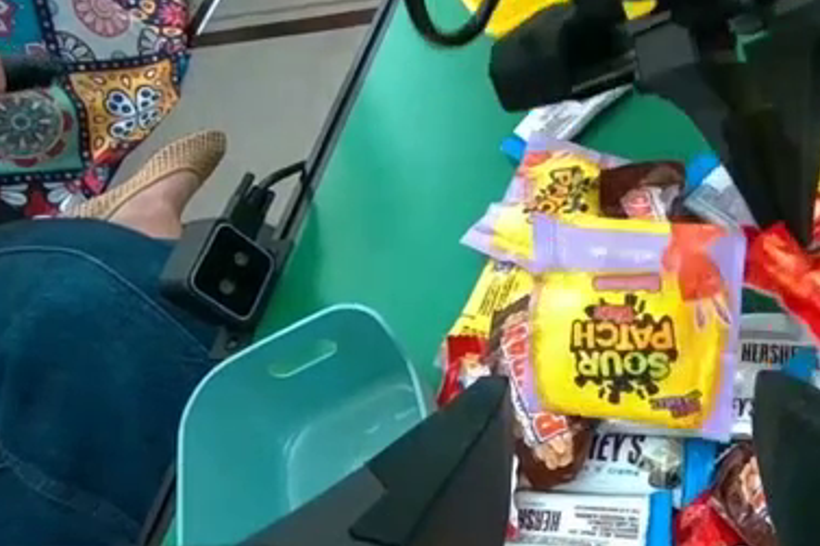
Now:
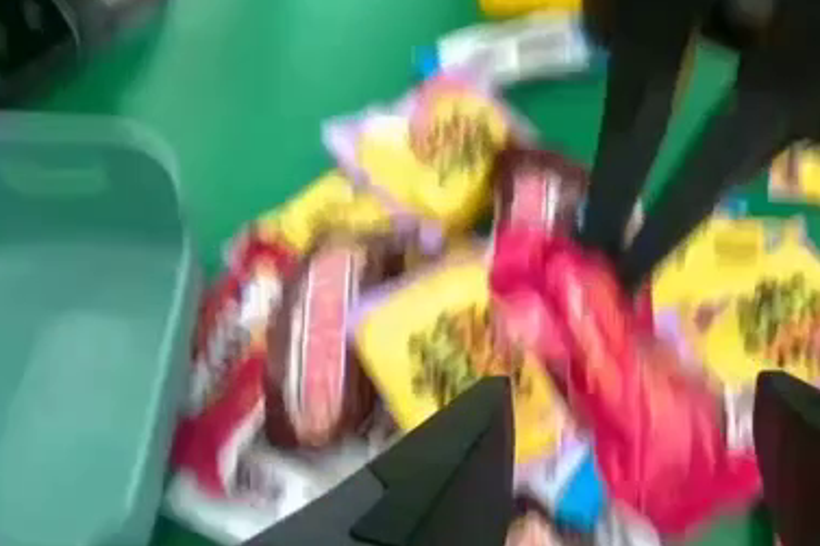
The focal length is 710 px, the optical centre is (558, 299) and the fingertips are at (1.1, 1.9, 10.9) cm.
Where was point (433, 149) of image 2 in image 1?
[548, 207]
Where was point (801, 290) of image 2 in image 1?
out of view
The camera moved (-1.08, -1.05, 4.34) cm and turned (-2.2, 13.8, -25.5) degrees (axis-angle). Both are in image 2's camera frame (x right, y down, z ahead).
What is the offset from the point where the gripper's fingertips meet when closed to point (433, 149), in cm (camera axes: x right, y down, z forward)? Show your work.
Match in image 1: (548, 207)
Lens distortion: small
Without the rotation = (548, 207) rotated by (2.2, -13.8, 25.5) degrees = (427, 144)
Disparity in x = 427 − 433 = -6 px, too small to triangulate
Depth by eye ≈ 30.0 cm
Right of the camera = (x − centre x) × depth / focal length = (433 − 558) × 30.0 / 710 = -5.3 cm
Down from the camera = (y − centre y) × depth / focal length = (149 − 299) × 30.0 / 710 = -6.3 cm
Offset = (right, down, depth) − fingertips = (-5.3, -6.3, 30.0) − (1.1, 1.9, 10.9) = (-6.4, -8.2, 19.1) cm
If I closed now, would that point be between the fingertips? no
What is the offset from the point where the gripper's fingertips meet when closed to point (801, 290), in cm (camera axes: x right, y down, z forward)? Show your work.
Match in image 1: out of view, so can't triangulate
Depth by eye ≈ 27.4 cm
Right of the camera = (x − centre x) × depth / focal length = (801 − 558) × 27.4 / 710 = 9.4 cm
Down from the camera = (y − centre y) × depth / focal length = (290 − 299) × 27.4 / 710 = -0.3 cm
Offset = (right, down, depth) − fingertips = (9.4, -0.3, 27.4) − (1.1, 1.9, 10.9) = (8.3, -2.2, 16.5) cm
If I closed now, would that point be between the fingertips? no
